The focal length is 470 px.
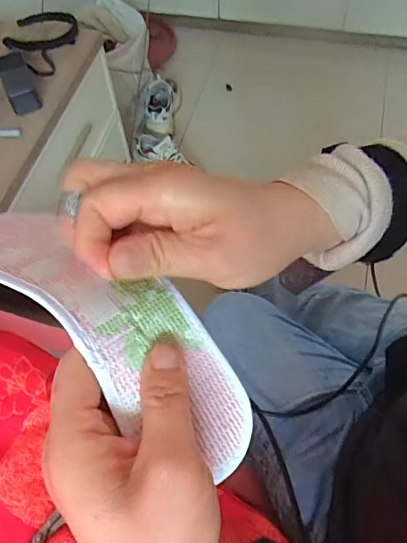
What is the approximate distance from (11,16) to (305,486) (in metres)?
1.423

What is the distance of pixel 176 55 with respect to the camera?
1.519 m

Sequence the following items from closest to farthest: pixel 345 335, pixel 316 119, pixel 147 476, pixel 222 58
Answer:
pixel 147 476
pixel 345 335
pixel 222 58
pixel 316 119

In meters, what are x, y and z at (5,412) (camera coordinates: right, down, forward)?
(-0.205, 0.146, 0.492)

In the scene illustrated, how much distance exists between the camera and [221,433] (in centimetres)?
23.8

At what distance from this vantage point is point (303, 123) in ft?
5.706

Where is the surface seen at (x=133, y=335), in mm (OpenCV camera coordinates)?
(-35, 32, 236)

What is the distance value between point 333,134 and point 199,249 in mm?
1742

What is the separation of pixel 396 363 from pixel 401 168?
24.7 cm

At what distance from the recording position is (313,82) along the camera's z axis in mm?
1641

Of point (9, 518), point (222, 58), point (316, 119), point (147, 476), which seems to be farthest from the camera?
point (316, 119)

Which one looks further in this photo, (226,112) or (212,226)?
(226,112)

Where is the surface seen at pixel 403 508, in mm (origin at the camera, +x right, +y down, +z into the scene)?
(109, 128, 265)

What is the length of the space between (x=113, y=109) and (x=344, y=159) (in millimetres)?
989

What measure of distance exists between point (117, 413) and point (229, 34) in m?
1.599

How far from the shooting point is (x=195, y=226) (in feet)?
0.760

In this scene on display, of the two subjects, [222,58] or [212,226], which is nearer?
[212,226]

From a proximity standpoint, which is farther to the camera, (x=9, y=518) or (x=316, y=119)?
(x=316, y=119)

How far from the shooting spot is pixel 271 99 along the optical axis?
163.9 cm

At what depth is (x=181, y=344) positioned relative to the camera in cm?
24.2

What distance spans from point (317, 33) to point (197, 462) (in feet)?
5.190

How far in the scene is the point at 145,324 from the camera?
0.240 metres

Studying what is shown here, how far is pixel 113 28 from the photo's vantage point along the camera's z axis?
4.586ft
